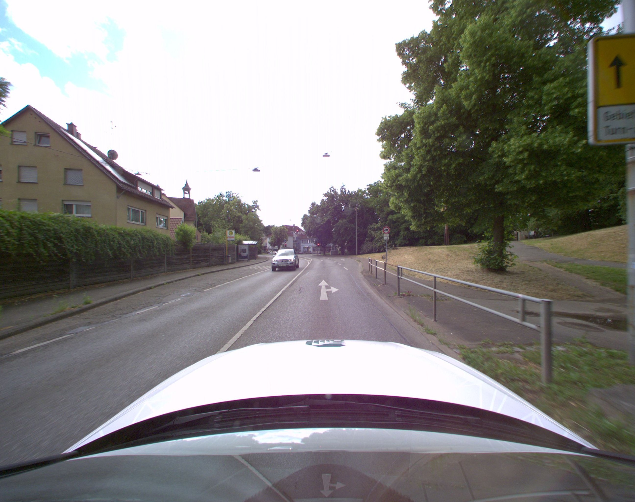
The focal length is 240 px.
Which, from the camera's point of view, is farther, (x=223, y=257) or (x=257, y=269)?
(x=223, y=257)

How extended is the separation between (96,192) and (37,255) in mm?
15920

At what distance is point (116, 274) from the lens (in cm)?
1061

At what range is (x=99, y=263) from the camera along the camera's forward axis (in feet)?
32.1

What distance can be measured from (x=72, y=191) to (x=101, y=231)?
1513cm

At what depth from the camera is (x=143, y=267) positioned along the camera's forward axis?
1257 cm

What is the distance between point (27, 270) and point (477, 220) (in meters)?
15.9

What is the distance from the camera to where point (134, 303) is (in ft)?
23.2

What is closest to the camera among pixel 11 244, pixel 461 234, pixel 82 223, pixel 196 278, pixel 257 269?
pixel 11 244

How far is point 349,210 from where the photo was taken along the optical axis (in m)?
53.5

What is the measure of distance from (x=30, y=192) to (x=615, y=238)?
4244 centimetres

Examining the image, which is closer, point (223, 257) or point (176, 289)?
point (176, 289)

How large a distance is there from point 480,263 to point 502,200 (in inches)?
119

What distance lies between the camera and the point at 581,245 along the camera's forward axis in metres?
16.3

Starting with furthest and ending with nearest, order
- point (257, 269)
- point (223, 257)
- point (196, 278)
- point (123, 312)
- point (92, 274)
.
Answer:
point (223, 257), point (257, 269), point (196, 278), point (92, 274), point (123, 312)

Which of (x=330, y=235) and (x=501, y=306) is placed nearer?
(x=501, y=306)

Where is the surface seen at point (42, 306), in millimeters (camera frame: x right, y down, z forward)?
(-7053, 1421, 5993)

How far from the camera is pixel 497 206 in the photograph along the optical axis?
9888mm

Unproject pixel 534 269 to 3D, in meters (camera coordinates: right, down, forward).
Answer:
(9.77, 0.90, 10.90)

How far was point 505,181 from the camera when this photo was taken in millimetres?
8248

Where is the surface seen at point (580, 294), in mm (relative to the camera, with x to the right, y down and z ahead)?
(7868, 1361, 7224)

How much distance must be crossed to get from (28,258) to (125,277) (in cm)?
418

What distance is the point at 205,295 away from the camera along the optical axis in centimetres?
852
